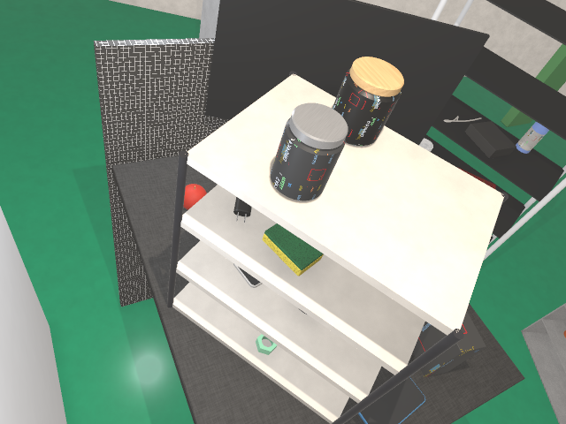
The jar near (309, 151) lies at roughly fifty centimetres from the camera.
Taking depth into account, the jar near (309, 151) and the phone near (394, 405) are sixty-three centimetres apart.
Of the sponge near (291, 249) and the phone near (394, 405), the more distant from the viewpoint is the phone.
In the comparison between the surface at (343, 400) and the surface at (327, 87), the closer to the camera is the surface at (343, 400).
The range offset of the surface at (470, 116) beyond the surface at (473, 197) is one hundred twenty centimetres.
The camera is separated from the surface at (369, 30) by ninety-one centimetres.
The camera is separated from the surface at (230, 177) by fifty-six centimetres.
